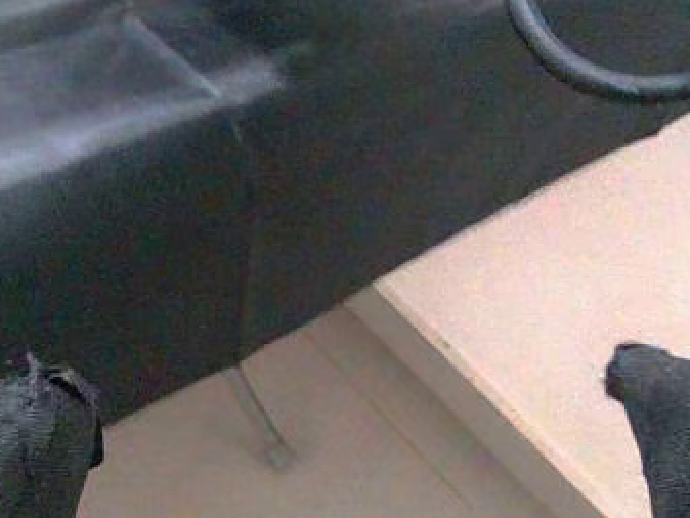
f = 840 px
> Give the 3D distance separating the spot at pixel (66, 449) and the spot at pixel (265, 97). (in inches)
6.1
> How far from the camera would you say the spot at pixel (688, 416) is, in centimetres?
8.8
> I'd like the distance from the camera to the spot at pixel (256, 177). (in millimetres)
239
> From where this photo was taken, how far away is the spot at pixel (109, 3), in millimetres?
239
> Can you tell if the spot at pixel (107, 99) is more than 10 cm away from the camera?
yes
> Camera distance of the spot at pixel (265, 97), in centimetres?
22.9
